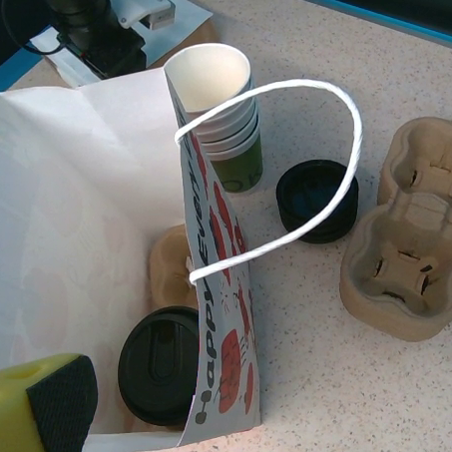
Query: Would shifting the empty cardboard carrier seen at (421, 229) a little to the left in the picture bring it closer to the brown cardboard carrier seen at (170, 265) there?
Result: yes
Query: Would a robot be mistaken if it reported that the empty cardboard carrier seen at (421, 229) appears right of the takeout coffee seen at (161, 365) in the camera image?
Result: no
Query: Is 'go left' good advice for getting the gripper to the brown cardboard carrier seen at (170, 265), judging by the camera view?
Result: yes
Query: If this photo were flipped upside down, would the takeout coffee seen at (161, 365) appear above the empty cardboard carrier seen at (421, 229)?
Result: yes
Query: If the red-and-white paper bag seen at (68, 203) were slid straight up to the top edge of the photo, would it still be in the left half?
Result: yes
